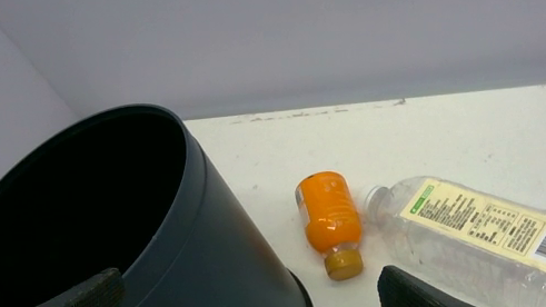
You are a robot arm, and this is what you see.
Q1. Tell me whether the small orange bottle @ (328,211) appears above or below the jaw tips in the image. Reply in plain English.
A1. In the image, the small orange bottle @ (328,211) is above the jaw tips.

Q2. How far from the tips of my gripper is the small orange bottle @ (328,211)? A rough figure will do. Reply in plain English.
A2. Measured from the fingertips, the small orange bottle @ (328,211) is 339 millimetres away.

